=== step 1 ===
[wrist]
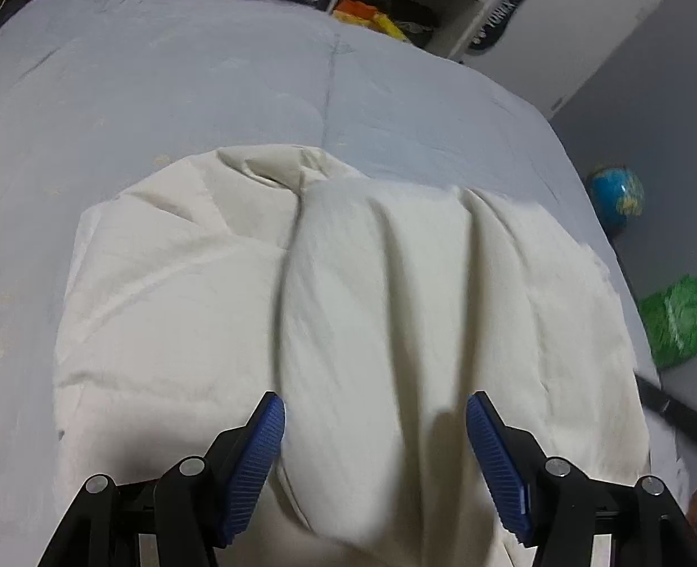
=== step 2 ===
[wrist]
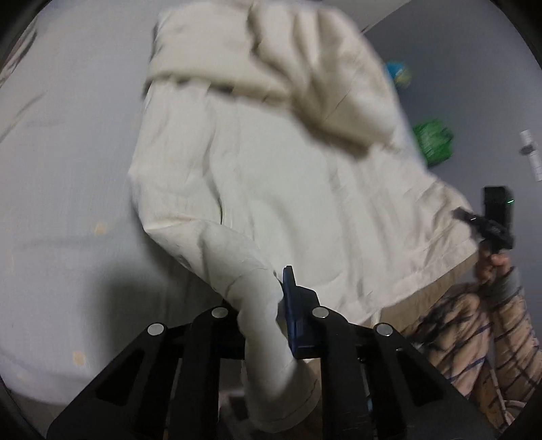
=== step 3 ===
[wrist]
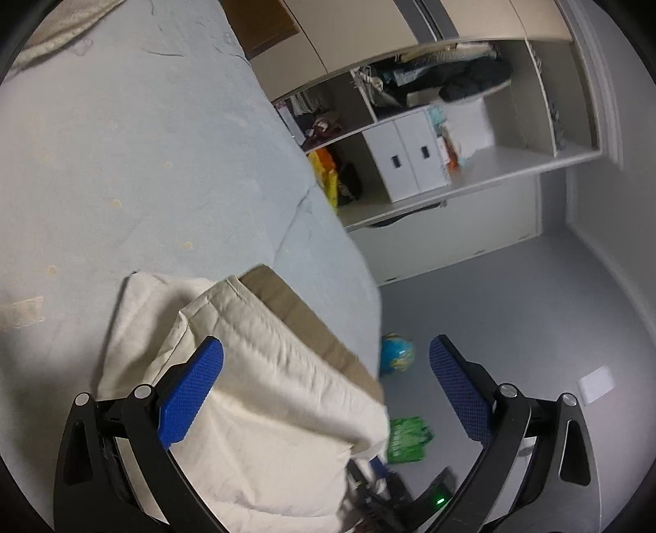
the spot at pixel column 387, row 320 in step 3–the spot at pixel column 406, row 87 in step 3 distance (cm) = 188.6
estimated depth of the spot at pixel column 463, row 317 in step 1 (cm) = 15.4
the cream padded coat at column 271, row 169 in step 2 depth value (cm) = 16.6
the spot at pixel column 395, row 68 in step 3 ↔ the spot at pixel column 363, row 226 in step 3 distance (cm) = 100.7
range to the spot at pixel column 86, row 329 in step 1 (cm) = 15.3
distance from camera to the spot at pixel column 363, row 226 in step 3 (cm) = 157.7
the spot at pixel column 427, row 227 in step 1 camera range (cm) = 17.2
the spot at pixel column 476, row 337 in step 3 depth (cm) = 170.5
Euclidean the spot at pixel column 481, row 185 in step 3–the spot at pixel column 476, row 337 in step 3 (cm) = 116.1
